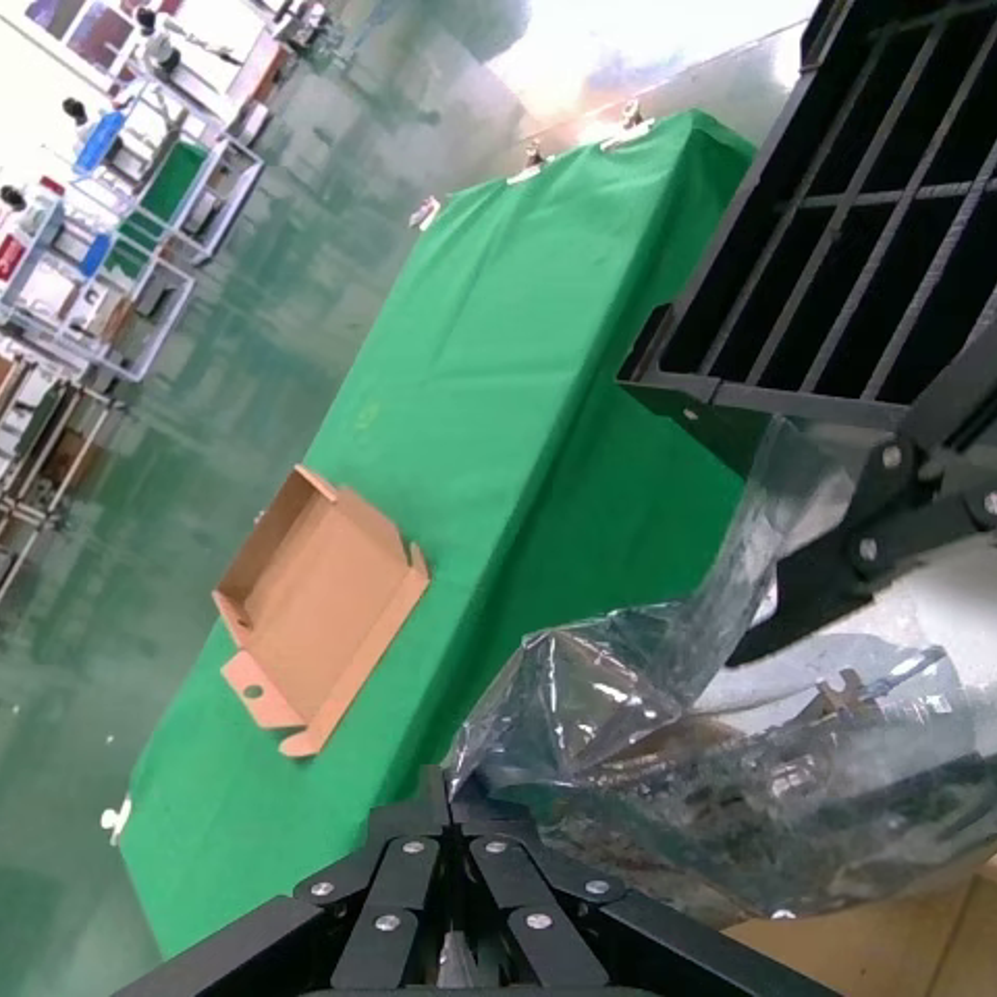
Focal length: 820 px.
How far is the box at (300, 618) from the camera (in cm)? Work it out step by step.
Real size: about 29.7 cm
Endpoints: (245, 703), (373, 507)
Size in the image = sqrt((373 - 245)^2 + (703 - 507)^2) = 234 px
Depth = focal length * real size / size in the image = 820 * 29.7 / 234 = 104.1 cm
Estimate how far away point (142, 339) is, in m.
7.129
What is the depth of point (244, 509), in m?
4.007
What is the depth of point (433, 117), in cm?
461.0
